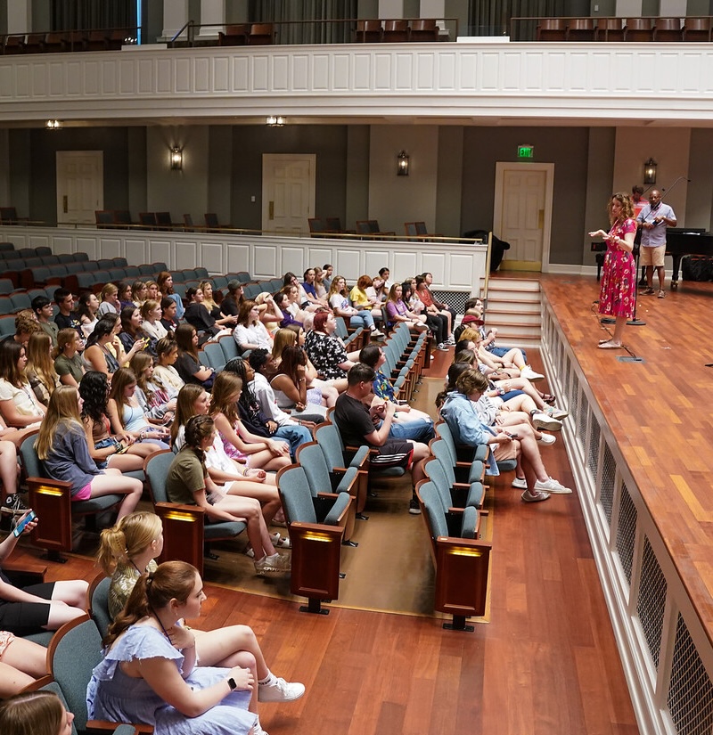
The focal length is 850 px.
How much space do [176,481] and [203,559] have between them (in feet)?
1.72

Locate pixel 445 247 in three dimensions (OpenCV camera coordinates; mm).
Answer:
(1492, -2025, 14367)

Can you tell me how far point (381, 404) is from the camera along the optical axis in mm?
5699

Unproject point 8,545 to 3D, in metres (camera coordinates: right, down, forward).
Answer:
(-1.37, 0.70, 3.36)

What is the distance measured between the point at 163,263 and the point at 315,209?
4314 millimetres

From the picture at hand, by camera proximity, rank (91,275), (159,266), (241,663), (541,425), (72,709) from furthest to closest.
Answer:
(159,266) → (91,275) → (541,425) → (241,663) → (72,709)

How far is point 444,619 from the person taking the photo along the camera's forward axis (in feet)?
14.1

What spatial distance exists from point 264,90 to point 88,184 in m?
6.93

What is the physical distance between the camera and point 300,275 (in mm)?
15133

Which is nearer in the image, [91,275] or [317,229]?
[91,275]

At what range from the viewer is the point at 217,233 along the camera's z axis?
613 inches

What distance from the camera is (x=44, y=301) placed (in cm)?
750

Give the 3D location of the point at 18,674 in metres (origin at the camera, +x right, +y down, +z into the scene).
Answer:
(-1.12, 1.02, 2.82)

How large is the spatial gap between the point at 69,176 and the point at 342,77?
8.56 metres

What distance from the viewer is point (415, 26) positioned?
46.9ft

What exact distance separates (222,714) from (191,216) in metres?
16.8

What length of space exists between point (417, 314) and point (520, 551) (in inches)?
292

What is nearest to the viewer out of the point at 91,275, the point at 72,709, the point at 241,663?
the point at 72,709

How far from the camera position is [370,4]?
17250 millimetres

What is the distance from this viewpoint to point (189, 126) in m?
18.4

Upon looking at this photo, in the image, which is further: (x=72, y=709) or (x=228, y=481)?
(x=228, y=481)

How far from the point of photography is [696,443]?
507 centimetres

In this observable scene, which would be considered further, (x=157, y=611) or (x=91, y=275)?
(x=91, y=275)
